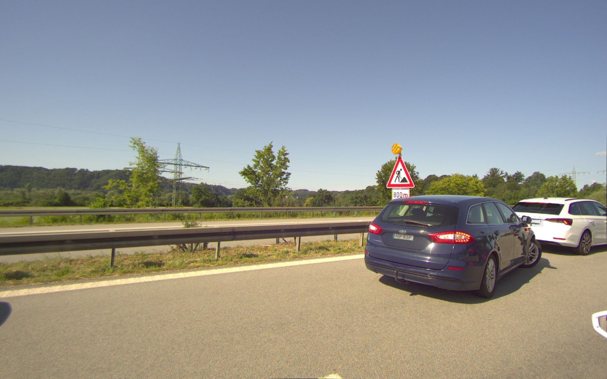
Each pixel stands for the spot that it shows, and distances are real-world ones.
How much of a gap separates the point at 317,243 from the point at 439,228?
437cm

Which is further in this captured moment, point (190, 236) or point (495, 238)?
point (190, 236)

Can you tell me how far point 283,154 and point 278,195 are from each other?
5043 mm

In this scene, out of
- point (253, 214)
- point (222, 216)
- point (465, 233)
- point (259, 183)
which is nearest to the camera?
point (465, 233)

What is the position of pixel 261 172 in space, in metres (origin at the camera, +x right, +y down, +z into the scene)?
(-4.26, -1.80, 30.00)

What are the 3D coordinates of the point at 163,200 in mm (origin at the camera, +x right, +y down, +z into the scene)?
(-9356, 520, 20416)

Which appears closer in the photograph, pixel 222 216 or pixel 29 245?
pixel 29 245

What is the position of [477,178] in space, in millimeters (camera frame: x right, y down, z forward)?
(25072, -1901, 45556)

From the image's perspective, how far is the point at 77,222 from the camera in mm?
15351

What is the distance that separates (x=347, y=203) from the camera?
95.4 ft

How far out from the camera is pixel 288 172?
95.8 feet

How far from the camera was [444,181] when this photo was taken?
4613 centimetres

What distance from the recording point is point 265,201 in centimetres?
2572

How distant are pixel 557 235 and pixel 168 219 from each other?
17380 millimetres

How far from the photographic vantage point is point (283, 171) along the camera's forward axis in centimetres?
2915

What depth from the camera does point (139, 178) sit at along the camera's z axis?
21.4m

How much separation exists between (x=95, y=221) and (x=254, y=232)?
1361 centimetres

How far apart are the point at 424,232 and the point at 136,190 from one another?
2098cm

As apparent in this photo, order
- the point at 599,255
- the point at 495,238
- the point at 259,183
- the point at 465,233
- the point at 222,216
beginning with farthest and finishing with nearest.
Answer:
1. the point at 259,183
2. the point at 222,216
3. the point at 599,255
4. the point at 495,238
5. the point at 465,233

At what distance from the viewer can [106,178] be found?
20.5 meters

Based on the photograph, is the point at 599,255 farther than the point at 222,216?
No

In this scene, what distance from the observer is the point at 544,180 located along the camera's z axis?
6116 cm

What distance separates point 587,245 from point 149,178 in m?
22.8
